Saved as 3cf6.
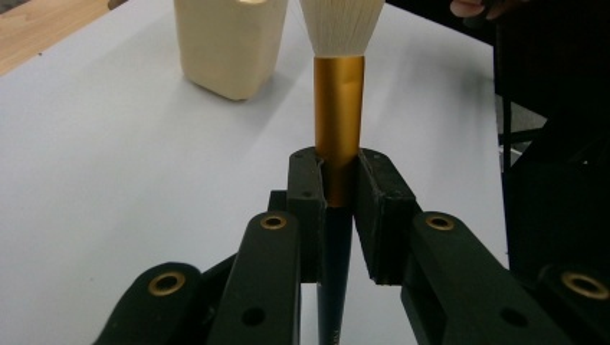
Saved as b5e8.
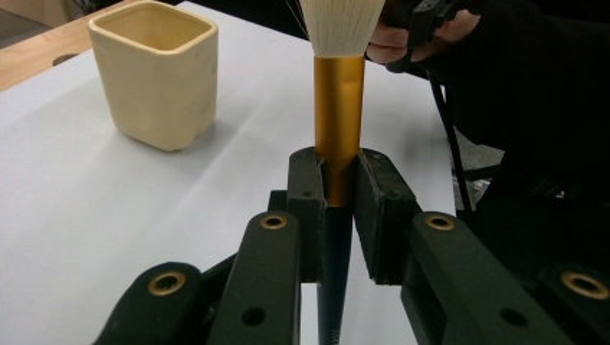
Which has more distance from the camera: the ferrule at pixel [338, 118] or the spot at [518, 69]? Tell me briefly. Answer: That's the spot at [518, 69].
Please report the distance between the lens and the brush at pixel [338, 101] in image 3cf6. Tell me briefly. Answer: Looks like 84 millimetres.
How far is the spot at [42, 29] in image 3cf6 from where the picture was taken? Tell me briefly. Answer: Roughly 350 millimetres from the viewpoint.
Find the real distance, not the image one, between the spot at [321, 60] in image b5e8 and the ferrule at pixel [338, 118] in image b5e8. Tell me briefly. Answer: 16 millimetres
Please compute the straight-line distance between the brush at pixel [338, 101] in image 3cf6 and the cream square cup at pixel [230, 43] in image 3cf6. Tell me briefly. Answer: Approximately 219 millimetres.
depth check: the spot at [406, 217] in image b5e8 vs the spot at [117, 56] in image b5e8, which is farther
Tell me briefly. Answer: The spot at [117, 56] in image b5e8 is more distant.
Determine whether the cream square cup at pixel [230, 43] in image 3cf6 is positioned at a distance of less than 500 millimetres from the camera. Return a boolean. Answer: True
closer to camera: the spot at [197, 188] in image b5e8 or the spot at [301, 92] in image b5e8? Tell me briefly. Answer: Should be the spot at [197, 188] in image b5e8.
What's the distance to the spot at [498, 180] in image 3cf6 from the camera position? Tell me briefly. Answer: It's 350 millimetres away.
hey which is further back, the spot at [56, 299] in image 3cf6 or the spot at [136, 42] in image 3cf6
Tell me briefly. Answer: I think the spot at [136, 42] in image 3cf6.
